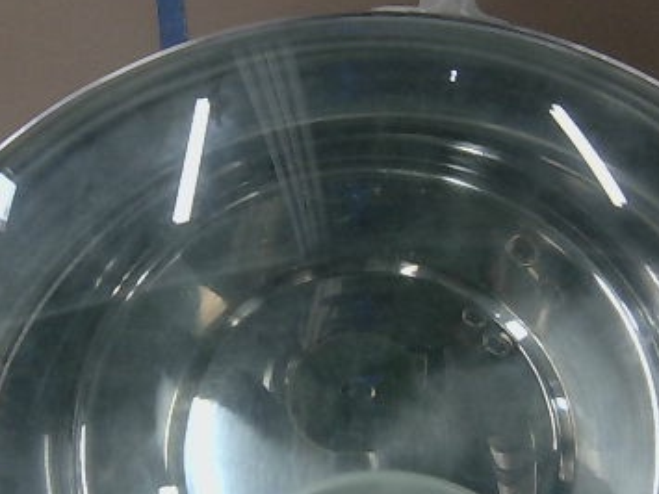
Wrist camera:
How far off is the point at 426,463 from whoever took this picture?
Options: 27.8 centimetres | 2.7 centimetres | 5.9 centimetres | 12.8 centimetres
27.8 centimetres
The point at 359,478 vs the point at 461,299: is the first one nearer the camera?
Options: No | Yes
Yes
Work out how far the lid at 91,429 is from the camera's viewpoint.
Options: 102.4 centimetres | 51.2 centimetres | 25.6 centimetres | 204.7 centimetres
25.6 centimetres
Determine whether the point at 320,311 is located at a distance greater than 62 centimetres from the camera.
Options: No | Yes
No
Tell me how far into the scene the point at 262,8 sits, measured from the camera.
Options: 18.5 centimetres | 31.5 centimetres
31.5 centimetres
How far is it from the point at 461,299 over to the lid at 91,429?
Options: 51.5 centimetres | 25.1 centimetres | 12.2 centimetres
12.2 centimetres
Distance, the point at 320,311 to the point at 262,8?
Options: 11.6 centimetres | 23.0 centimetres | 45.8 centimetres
11.6 centimetres
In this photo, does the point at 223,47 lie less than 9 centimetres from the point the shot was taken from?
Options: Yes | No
No
